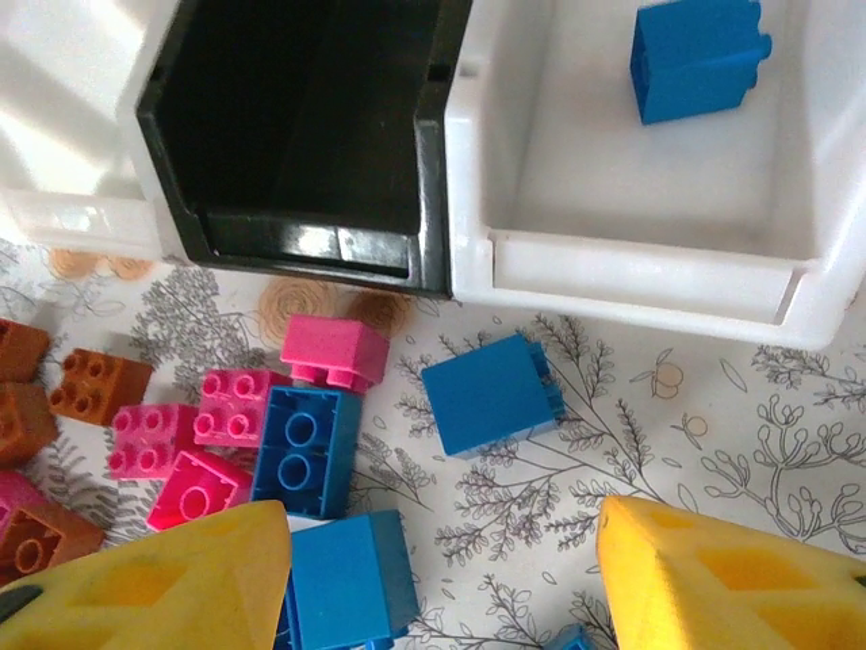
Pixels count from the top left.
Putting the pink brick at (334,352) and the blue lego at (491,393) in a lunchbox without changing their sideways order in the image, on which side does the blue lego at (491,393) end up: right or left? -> right
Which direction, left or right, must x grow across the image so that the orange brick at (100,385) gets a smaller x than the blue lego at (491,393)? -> right
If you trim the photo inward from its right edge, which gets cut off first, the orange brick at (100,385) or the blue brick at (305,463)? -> the blue brick
